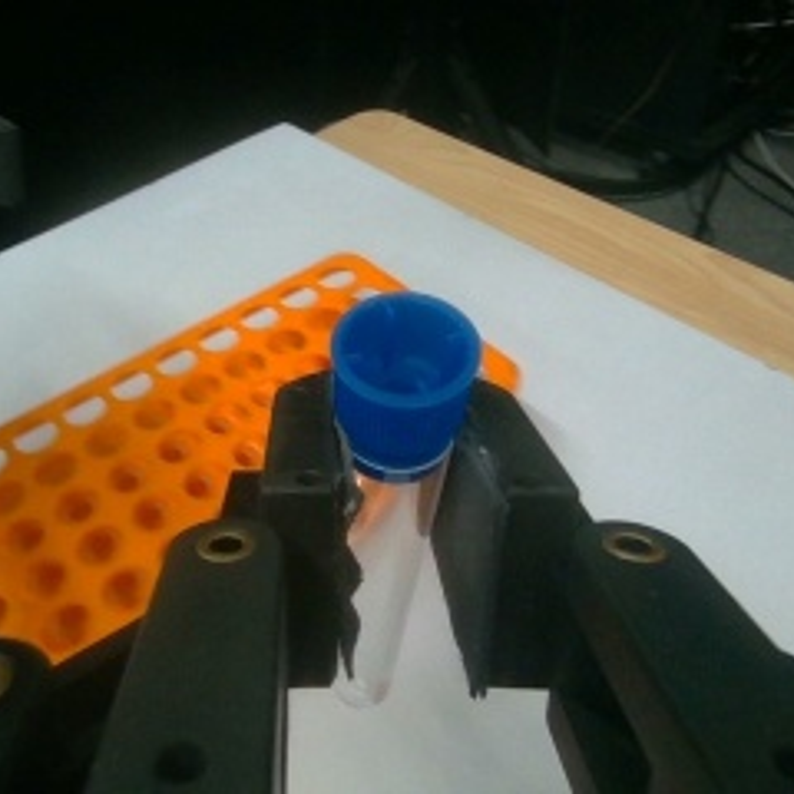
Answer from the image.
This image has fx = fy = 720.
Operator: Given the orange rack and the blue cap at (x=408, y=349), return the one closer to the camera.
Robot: blue cap
